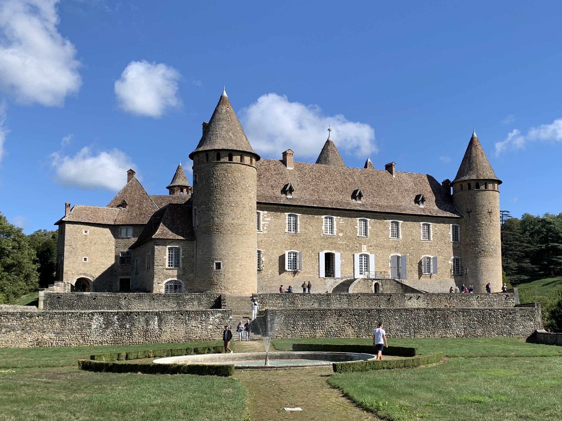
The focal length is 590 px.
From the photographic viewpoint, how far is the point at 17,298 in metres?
54.8

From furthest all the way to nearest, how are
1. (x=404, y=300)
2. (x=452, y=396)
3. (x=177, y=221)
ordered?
(x=177, y=221)
(x=404, y=300)
(x=452, y=396)

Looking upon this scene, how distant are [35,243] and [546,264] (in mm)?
63586

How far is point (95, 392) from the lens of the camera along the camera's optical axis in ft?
42.9

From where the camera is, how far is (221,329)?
29.7 metres

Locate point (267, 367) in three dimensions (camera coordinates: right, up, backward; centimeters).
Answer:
(-44, -513, -1902)

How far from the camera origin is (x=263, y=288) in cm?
4196

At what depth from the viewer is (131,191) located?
49.5 m

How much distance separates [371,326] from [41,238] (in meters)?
52.5

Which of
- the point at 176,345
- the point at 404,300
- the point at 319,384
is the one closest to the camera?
the point at 319,384

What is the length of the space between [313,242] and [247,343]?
55.2ft

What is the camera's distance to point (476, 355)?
2180cm

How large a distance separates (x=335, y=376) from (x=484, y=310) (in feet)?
57.1

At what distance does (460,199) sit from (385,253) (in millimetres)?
8522

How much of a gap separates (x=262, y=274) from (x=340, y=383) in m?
27.4

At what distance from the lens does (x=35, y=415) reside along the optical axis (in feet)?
33.0

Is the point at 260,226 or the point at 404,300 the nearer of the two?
the point at 404,300

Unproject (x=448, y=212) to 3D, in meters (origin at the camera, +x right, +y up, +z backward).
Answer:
(13.80, -0.17, -47.80)

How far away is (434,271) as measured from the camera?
152ft

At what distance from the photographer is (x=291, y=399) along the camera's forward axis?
43.5 feet

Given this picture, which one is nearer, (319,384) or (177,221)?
(319,384)

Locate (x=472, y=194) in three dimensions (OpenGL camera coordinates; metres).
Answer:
(15.78, 1.35, -47.58)

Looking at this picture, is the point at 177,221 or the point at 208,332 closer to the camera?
the point at 208,332
